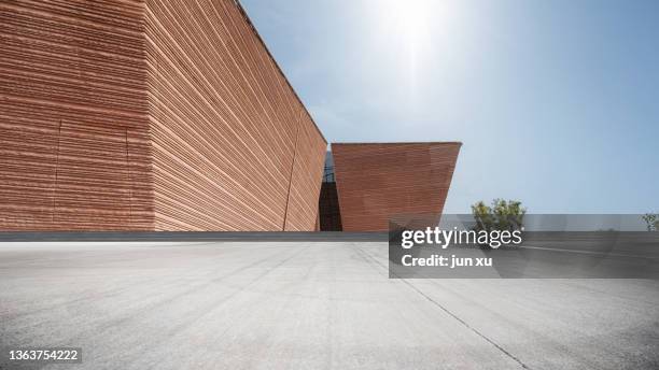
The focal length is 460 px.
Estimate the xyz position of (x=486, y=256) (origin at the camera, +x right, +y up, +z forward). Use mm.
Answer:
(3427, -1566, 10062)

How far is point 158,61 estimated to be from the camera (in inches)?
554

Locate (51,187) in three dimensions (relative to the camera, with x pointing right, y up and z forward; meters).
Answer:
(-8.25, -0.08, 13.63)

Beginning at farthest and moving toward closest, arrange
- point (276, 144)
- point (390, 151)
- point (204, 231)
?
point (390, 151)
point (276, 144)
point (204, 231)

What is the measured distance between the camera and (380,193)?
119ft

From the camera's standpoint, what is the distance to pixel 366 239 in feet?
88.8

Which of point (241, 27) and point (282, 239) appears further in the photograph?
point (282, 239)

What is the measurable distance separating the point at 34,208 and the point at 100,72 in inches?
175

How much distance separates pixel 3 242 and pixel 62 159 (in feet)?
9.98

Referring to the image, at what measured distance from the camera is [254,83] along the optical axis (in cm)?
2202

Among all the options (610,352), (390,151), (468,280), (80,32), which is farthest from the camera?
(390,151)

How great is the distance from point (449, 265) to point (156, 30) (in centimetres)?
1115

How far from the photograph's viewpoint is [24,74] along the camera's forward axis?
43.7 ft

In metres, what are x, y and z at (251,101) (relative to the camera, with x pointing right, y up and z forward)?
(-3.71, 3.96, 21.84)

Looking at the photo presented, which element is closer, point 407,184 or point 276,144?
point 276,144

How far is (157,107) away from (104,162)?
7.53 feet

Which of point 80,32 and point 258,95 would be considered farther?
point 258,95

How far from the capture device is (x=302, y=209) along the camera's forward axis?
1411 inches

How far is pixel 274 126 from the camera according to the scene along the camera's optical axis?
25703 millimetres

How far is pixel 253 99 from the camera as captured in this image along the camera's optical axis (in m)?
22.1

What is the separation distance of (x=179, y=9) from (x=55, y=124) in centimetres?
522

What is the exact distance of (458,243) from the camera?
17.2m

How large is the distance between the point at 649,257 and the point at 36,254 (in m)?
12.8
